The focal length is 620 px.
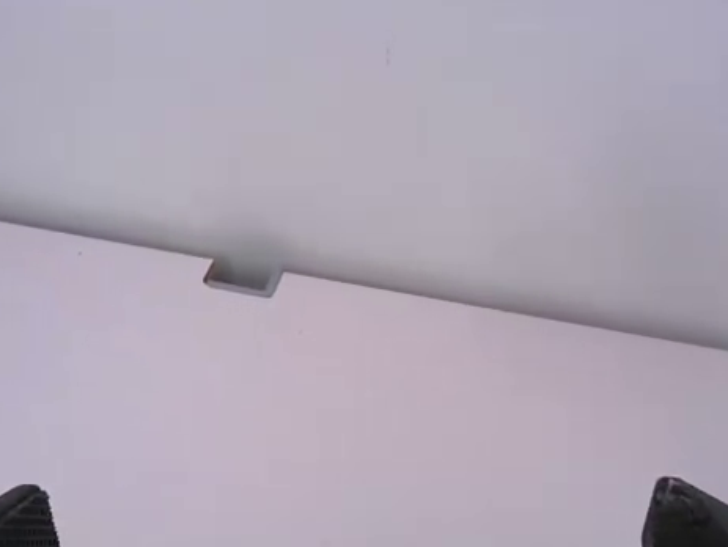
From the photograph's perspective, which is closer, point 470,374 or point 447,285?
point 470,374

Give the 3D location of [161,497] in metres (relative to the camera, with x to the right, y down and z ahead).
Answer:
(-0.134, 0.149, 0.399)

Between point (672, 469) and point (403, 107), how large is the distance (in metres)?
0.31

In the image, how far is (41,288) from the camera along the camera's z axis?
1.715ft

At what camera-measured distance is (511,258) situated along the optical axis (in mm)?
500

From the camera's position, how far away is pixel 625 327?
524mm

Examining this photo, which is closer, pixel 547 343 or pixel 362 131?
pixel 362 131

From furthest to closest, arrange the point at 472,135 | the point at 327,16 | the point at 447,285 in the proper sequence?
the point at 447,285
the point at 472,135
the point at 327,16

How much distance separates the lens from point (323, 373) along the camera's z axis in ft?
1.54

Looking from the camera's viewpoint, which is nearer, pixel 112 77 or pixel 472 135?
pixel 472 135

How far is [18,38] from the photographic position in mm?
459

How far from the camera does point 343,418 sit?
0.44 m

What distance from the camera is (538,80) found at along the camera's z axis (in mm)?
395

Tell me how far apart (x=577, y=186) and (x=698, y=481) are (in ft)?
0.71

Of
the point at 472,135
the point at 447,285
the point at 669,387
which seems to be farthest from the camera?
the point at 447,285

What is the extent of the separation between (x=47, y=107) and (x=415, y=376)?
1.210 ft

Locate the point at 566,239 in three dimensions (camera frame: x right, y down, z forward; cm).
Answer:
(15.4, -2.5, 47.6)

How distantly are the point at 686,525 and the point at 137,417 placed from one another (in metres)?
0.42

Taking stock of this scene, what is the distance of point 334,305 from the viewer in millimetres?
514

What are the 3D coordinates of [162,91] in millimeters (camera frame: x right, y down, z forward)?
(-152, -137, 464)

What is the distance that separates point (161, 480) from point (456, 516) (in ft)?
0.65

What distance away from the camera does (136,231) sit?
579 mm

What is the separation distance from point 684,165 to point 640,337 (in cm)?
14.9
